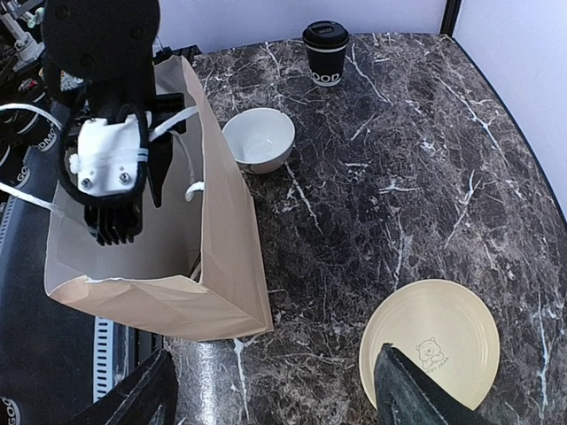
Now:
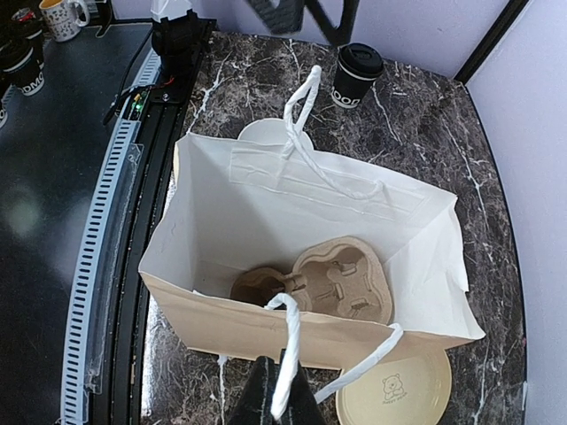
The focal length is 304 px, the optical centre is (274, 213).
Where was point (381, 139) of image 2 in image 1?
[370, 105]
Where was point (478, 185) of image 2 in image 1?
[486, 124]
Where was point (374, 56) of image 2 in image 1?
[335, 27]
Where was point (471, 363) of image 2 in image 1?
[523, 313]
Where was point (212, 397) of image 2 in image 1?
[233, 388]
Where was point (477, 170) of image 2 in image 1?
[482, 110]
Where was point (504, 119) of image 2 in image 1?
[496, 53]
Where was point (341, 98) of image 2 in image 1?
[320, 78]
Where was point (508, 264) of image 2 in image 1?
[541, 197]
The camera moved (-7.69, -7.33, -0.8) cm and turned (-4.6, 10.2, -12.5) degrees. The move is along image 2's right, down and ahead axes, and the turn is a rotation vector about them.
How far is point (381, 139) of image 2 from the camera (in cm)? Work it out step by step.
Match in image 1: (370, 105)
Lens distortion: too large to triangulate
Depth ≈ 56.5 cm
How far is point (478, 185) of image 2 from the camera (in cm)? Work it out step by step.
Match in image 1: (486, 124)
Lens distortion: too large to triangulate
Depth ≈ 56.4 cm
